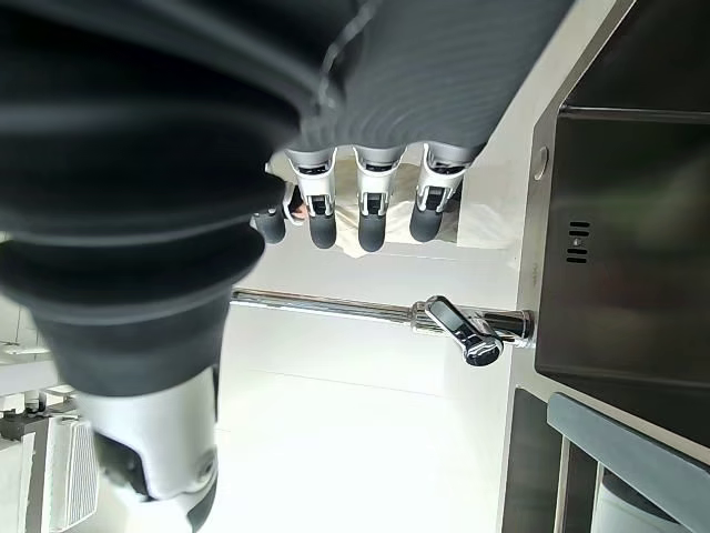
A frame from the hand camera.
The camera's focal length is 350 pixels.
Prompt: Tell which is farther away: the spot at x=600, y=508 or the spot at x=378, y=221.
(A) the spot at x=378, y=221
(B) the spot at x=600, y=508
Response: (B) the spot at x=600, y=508

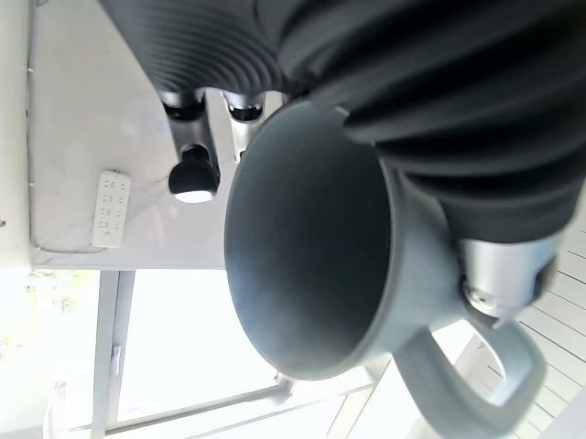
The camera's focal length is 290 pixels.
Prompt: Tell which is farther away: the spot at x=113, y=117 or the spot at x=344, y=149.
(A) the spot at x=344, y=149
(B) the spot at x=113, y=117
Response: (B) the spot at x=113, y=117

